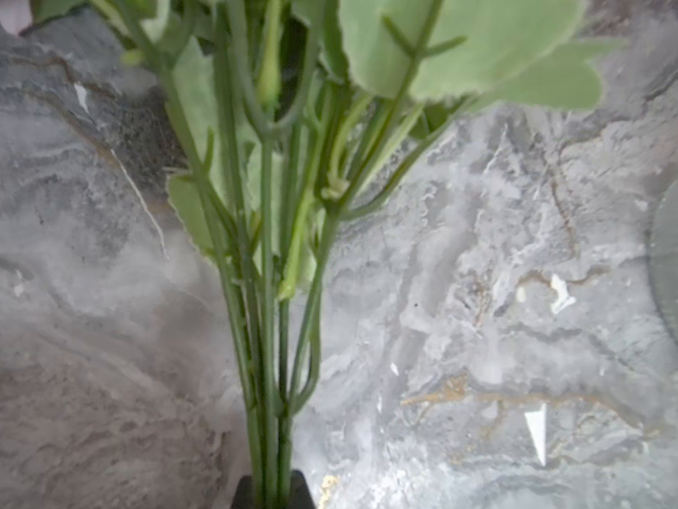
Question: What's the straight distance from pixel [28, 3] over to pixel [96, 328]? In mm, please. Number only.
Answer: 88

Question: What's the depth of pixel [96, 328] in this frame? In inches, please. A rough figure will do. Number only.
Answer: 4

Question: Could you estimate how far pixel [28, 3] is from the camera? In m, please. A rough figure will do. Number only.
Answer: 0.09

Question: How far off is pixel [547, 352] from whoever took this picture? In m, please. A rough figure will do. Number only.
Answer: 0.15

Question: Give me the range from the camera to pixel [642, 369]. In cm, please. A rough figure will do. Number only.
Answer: 17

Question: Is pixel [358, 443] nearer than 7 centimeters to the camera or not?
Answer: no

